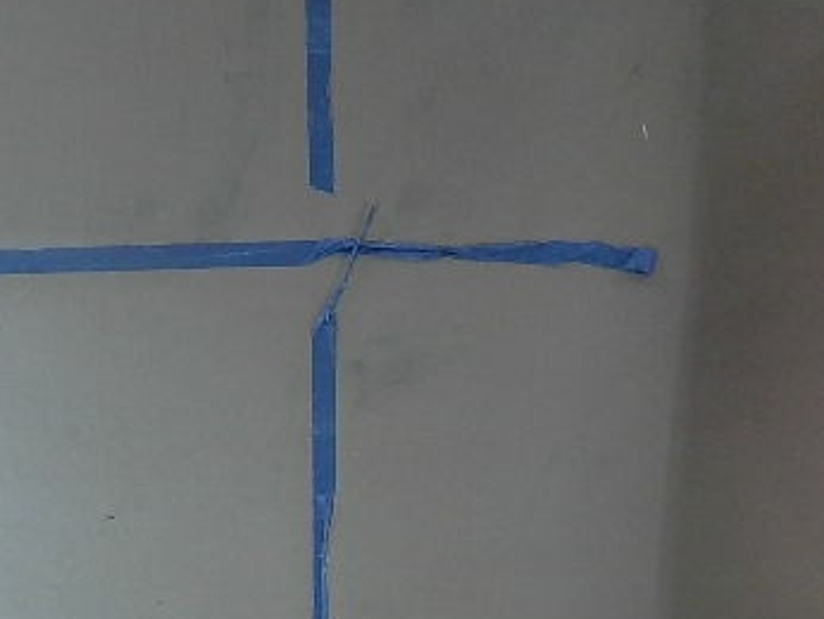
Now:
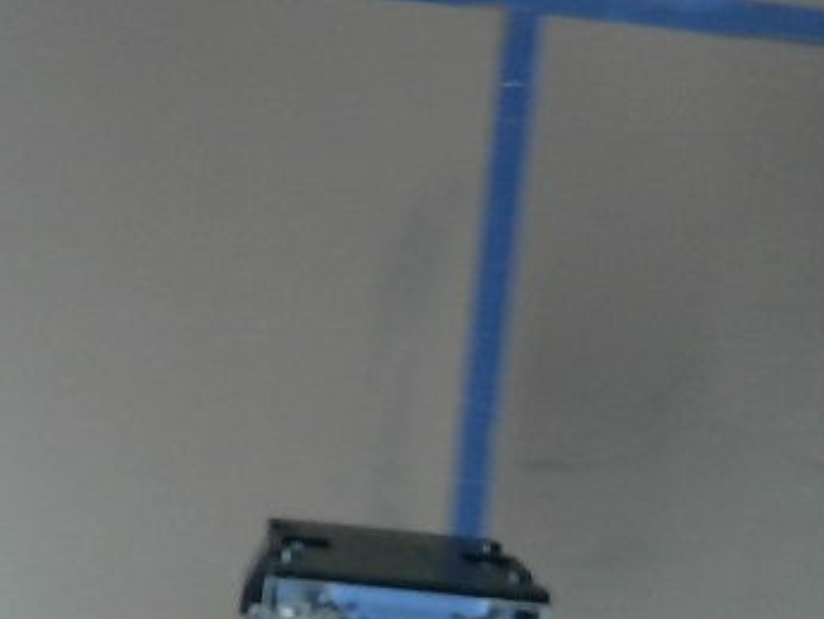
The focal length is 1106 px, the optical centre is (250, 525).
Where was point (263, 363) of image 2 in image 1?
out of view
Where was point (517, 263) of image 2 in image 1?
out of view
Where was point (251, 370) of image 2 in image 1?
out of view
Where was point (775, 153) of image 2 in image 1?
out of view
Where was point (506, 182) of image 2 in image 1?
out of view
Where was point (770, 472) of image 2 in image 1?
out of view
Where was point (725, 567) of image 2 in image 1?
out of view
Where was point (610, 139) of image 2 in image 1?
out of view
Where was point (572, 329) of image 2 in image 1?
out of view
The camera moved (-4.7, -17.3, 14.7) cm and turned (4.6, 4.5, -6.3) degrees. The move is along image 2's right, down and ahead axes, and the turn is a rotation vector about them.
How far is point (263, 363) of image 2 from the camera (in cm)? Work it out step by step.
In image 1: out of view, so can't triangulate
Depth ≈ 28.6 cm
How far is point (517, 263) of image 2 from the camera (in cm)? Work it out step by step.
In image 1: out of view, so can't triangulate
Depth ≈ 28.5 cm
